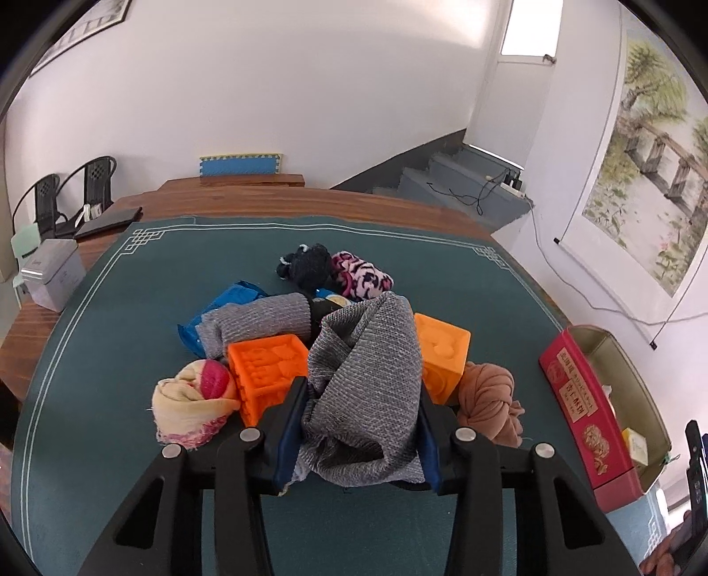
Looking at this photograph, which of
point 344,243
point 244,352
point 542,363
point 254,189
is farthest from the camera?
point 254,189

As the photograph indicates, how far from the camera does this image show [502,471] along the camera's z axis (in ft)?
0.199

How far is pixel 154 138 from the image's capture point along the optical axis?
1.163 metres

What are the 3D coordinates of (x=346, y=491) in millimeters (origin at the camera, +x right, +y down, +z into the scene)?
(-8, 126, 162)

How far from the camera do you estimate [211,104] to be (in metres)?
1.179

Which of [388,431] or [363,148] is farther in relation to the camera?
[363,148]

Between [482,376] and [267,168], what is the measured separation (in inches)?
74.14

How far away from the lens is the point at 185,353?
0.214 metres

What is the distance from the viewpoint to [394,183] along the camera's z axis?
199.0cm

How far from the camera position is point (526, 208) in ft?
4.194

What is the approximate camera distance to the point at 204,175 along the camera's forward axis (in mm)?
1487

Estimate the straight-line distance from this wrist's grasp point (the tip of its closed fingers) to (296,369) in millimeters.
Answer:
53

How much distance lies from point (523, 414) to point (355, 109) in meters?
1.958

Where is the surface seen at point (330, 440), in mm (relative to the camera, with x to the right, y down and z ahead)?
(-11, 50, 98)

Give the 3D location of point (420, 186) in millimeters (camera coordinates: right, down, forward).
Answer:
(426, -861, 1694)

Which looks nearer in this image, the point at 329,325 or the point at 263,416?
the point at 263,416

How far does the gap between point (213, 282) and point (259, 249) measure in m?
0.093

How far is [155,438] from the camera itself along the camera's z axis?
0.150 m

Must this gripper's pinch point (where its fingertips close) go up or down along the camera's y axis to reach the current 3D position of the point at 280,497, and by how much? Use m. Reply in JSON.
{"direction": "down", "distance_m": 0.091}

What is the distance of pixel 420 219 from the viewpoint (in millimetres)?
578

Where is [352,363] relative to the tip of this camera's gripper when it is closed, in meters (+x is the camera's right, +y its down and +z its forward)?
(-0.002, -0.016, -0.032)

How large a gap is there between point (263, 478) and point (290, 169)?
200.3 cm

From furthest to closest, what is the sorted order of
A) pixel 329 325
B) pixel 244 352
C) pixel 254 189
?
pixel 254 189 → pixel 244 352 → pixel 329 325

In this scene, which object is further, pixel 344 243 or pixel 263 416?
pixel 344 243

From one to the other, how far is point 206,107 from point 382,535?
205.6 cm

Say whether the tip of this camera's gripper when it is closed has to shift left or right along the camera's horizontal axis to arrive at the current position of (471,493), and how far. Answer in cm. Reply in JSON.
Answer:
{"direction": "right", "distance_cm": 2.7}

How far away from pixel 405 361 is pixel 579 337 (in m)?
0.377
